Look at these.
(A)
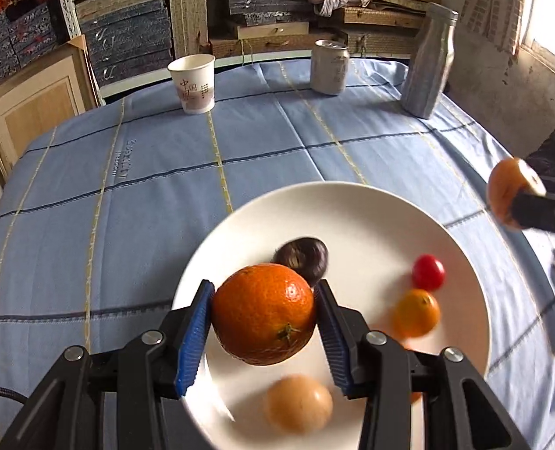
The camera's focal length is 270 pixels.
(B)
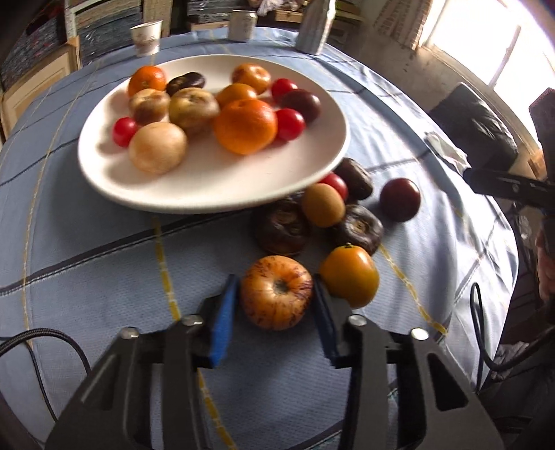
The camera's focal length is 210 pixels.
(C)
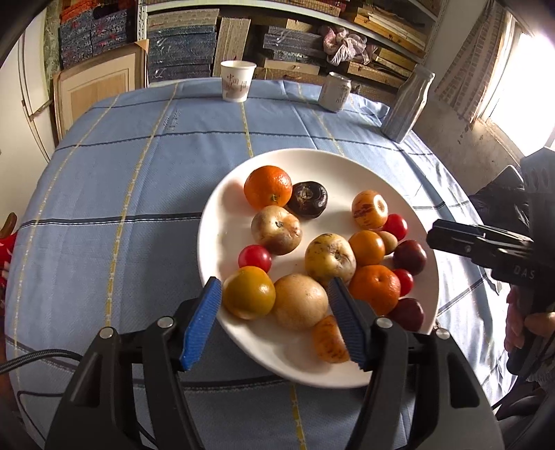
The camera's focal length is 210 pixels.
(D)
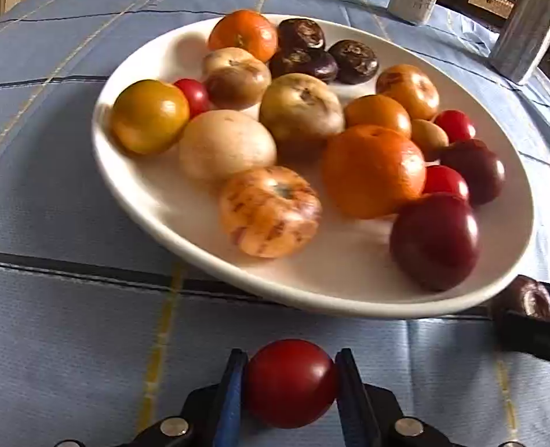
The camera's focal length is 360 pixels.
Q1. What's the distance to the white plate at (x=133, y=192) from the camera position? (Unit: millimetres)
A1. About 133 mm from the camera.

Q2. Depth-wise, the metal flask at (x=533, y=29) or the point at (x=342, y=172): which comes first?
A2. The point at (x=342, y=172) is nearer.

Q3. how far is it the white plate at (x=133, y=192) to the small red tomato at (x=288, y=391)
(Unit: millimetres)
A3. Somewhere around 94 mm.

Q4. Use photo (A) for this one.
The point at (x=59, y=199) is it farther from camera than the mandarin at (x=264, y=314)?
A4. yes

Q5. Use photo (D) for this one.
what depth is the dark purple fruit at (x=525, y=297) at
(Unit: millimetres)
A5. It's 144 mm away.

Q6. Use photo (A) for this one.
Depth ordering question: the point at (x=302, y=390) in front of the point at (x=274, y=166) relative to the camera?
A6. yes

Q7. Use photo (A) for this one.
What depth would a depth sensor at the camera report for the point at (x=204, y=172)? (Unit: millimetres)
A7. Maybe 310 mm.

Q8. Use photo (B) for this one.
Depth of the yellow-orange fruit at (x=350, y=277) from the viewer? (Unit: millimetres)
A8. It's about 104 mm away.

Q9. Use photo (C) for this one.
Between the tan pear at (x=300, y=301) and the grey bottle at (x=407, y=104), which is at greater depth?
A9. That would be the grey bottle.

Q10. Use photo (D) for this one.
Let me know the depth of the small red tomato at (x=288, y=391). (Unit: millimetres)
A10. Roughly 100 mm from the viewpoint.

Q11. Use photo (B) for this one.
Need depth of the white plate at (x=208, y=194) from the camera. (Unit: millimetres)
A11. 140 mm.

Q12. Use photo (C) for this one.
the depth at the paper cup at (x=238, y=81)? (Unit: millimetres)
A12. 346 mm from the camera.

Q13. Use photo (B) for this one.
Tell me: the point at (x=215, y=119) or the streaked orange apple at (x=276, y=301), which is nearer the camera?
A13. The closer one is the streaked orange apple at (x=276, y=301).

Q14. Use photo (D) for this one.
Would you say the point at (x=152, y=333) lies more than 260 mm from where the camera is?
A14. no

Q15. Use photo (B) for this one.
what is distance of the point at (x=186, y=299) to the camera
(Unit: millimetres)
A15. I'd estimate 117 mm.

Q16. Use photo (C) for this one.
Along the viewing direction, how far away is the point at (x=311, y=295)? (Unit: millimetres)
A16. Close to 148 mm.

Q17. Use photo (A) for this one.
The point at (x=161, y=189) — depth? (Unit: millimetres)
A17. I'd say 292 mm.

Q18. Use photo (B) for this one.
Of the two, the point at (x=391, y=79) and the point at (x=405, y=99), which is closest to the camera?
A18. The point at (x=405, y=99), it seems.

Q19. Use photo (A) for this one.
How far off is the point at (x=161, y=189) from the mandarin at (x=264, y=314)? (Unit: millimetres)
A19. I get 245 mm.

